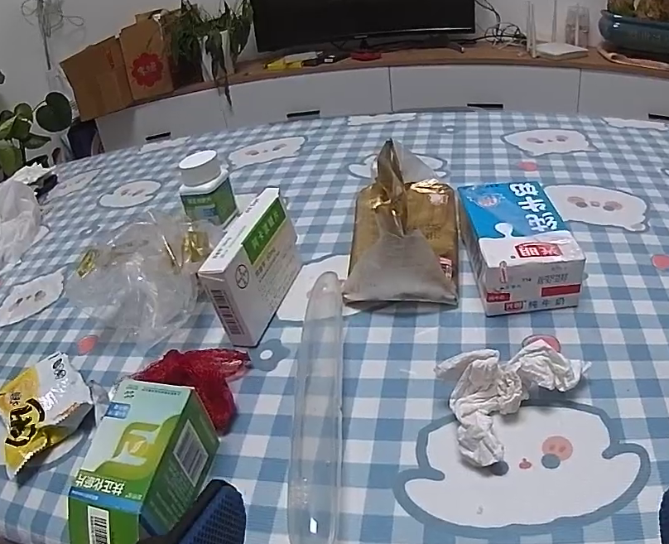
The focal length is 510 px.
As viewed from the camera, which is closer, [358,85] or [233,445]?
[233,445]

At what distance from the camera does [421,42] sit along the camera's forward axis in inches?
61.67

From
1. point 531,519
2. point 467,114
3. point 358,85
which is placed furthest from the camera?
point 358,85

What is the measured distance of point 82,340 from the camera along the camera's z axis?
387 mm

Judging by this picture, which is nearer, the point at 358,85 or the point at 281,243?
the point at 281,243

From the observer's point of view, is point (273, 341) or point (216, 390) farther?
point (273, 341)

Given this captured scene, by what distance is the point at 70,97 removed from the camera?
1.79 meters

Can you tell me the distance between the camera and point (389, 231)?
308 mm

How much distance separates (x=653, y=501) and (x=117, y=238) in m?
0.38

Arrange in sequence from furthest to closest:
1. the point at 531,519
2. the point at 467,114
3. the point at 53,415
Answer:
the point at 467,114, the point at 53,415, the point at 531,519

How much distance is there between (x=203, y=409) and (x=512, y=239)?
0.21 meters

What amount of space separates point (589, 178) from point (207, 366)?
0.39 m

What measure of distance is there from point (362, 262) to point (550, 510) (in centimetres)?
19.1

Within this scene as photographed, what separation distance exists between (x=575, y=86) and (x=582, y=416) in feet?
4.59

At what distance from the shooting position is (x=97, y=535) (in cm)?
19.8

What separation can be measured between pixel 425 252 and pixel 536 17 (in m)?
1.52

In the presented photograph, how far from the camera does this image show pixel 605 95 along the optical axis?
1332 mm

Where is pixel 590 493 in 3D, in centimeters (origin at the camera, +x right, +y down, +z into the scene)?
(12.0, 10.5, 20.5)

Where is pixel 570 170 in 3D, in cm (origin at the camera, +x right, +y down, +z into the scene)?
(23.4, -11.0, 47.6)

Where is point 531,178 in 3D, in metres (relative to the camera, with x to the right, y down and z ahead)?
(0.189, -0.096, 0.470)

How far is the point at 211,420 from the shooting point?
0.28 m

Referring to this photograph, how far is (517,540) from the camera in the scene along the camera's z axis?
19.6cm

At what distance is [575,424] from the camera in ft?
0.78
